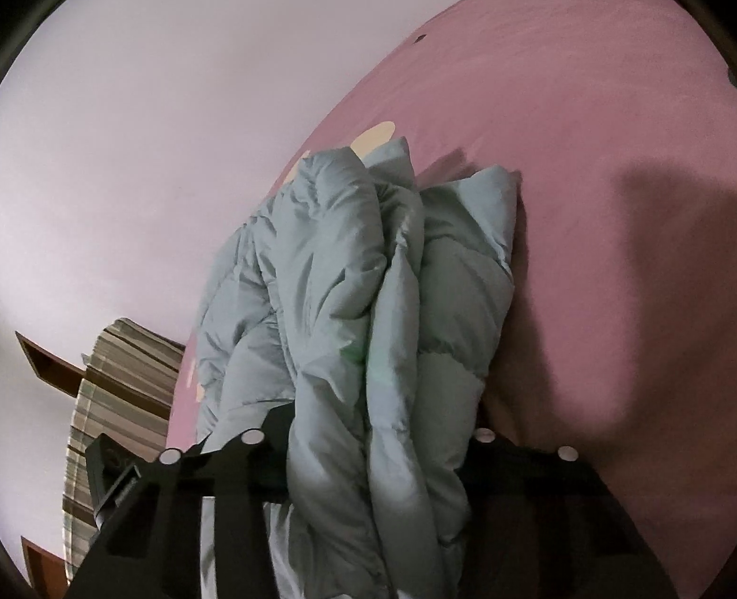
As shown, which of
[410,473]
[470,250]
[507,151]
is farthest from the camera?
[507,151]

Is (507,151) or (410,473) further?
(507,151)

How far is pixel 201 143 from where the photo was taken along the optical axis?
0.571 m

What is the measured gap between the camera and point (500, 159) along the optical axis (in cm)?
13.4

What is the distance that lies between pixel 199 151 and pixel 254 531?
2.663ft

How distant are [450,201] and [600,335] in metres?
0.091

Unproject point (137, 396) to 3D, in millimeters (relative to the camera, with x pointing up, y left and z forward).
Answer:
(-388, 950, 862)

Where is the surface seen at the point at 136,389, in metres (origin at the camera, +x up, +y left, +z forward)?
(-0.360, 0.964, 0.877)

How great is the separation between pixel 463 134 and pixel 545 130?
2.58 inches

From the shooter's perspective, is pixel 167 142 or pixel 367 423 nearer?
pixel 367 423

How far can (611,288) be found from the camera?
72 mm

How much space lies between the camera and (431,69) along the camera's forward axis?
0.870ft

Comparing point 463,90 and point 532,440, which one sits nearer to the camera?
point 532,440

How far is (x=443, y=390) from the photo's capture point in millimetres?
79

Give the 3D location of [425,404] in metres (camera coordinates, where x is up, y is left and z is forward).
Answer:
(-0.029, -0.016, 0.076)

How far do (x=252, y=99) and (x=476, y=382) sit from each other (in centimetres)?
73.0

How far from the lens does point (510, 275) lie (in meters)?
0.105

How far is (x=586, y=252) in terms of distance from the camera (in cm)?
8.4

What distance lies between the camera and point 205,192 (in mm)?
677

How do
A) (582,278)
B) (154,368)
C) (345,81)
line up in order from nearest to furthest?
1. (582,278)
2. (345,81)
3. (154,368)

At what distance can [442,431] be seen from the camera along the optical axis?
0.232ft

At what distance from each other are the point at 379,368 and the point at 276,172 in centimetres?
73.4

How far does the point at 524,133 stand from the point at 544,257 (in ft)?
0.275
